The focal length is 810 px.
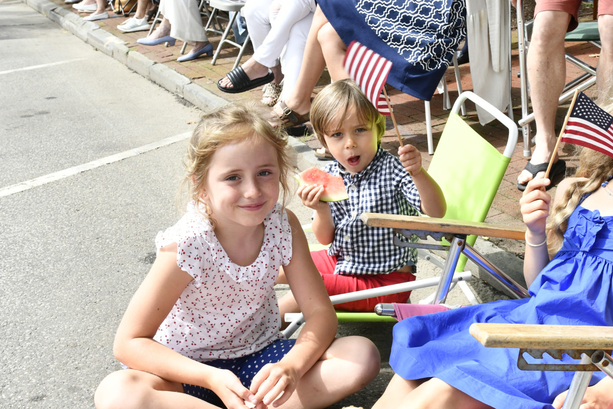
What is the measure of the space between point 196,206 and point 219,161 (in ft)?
0.69

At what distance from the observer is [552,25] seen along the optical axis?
4.01 m

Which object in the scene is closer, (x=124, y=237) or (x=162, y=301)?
(x=162, y=301)

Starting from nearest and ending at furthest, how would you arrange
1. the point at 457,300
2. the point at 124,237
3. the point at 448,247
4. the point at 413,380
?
the point at 413,380
the point at 448,247
the point at 457,300
the point at 124,237

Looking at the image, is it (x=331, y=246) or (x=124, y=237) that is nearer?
(x=331, y=246)

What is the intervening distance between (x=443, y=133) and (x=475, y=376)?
1667 millimetres

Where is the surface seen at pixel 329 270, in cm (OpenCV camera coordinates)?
(9, 26, 326)

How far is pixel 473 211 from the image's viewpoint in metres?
3.05

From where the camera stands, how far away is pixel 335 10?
16.4 feet

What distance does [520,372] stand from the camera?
2.16 meters

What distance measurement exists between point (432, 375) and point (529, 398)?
0.88ft

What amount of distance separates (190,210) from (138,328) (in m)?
0.40

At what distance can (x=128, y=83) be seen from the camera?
855 centimetres

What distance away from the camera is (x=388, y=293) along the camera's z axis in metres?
3.05

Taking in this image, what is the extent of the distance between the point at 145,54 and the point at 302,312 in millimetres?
7145

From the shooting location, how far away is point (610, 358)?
1.78 meters

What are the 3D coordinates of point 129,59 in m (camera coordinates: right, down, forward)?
(-2.02, -1.66, 9.38)

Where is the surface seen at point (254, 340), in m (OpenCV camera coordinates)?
(-0.17, 0.46, 2.75)

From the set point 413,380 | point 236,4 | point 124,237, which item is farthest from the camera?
point 236,4

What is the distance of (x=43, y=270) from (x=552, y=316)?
261cm

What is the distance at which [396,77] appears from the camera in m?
4.89

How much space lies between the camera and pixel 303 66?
5331mm

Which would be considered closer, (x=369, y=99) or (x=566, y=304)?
(x=566, y=304)
